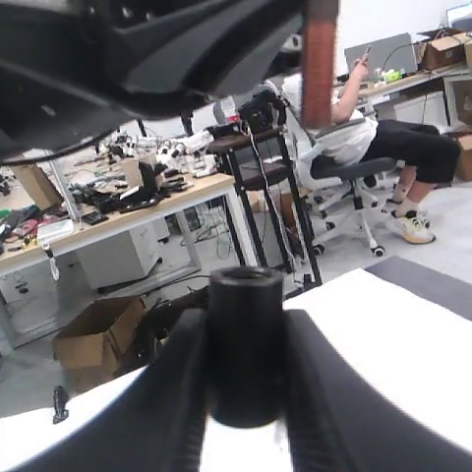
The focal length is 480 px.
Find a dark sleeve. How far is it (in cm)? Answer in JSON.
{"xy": [246, 364], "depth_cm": 10.5}
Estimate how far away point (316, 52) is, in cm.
12.9
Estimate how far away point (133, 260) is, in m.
2.89
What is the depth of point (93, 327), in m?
2.12
